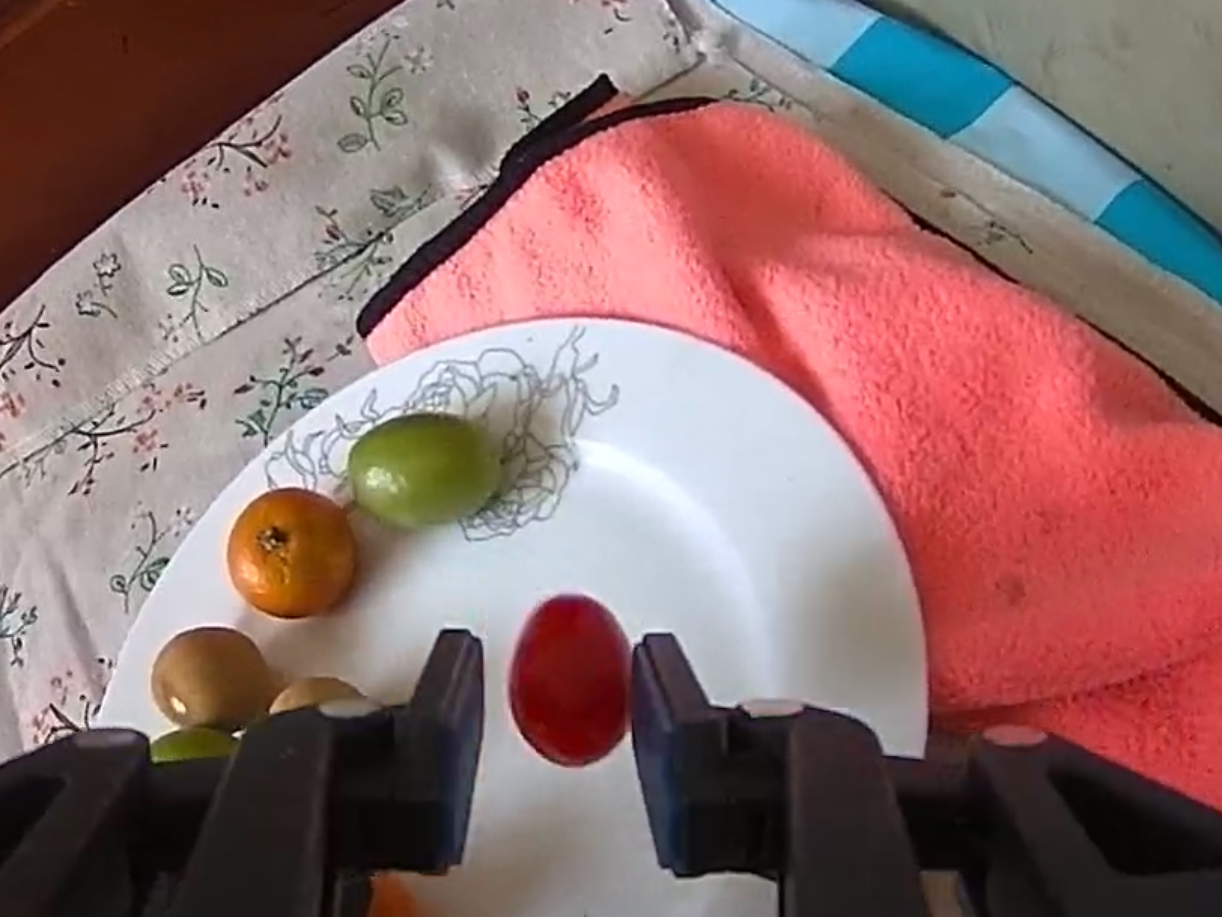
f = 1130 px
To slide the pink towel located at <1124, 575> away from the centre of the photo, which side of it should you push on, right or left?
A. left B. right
A.
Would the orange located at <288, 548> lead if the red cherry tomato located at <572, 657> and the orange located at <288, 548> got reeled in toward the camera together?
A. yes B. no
B.
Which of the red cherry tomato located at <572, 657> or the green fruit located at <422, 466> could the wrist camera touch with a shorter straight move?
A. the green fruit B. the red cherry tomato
B.
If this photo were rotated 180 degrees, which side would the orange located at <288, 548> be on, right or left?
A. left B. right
B.
